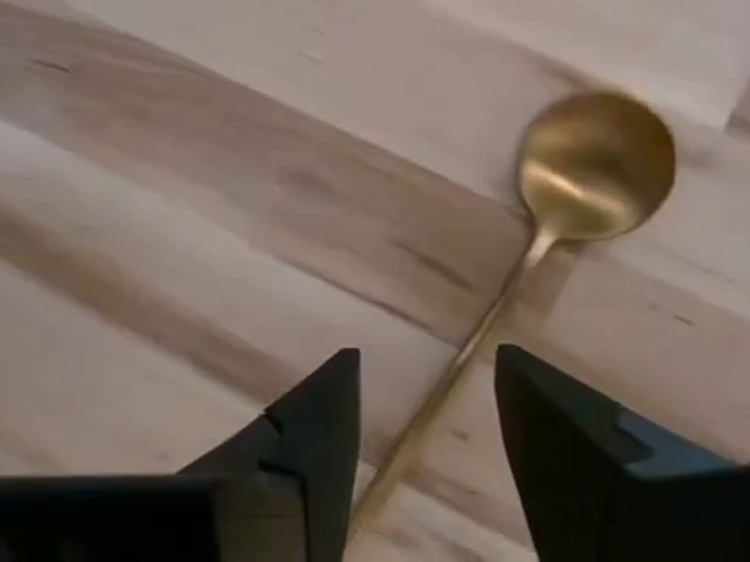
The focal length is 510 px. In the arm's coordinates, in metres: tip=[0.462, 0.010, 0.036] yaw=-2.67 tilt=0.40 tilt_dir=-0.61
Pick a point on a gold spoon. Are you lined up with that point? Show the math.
Gold spoon: at (596, 163)
Where the gripper would land: (446, 343)
Gap right in the picture ≈ 0.038 m
Gap up in the picture ≈ 0.049 m
Picture right, in the arm's axes = (cos(yaw), sin(yaw)) = (cos(-2.67), sin(-2.67)) = (-0.891, -0.454)
Picture up, in the arm's axes = (-sin(yaw), cos(yaw)) = (0.454, -0.891)
Move = gap right × picture right + gap up × picture up = 0.038 × (-0.891, -0.454) + 0.049 × (0.454, -0.891) = (-0.012, -0.061) m
New position = tip + move = (0.462, 0.010) + (-0.012, -0.061) = (0.450, -0.051) m
Distance to move = √((-0.012)² + (-0.061)²) = 0.062 m
Lined up (within 0.02 m)? 0.062 ≥ 0.02, so no
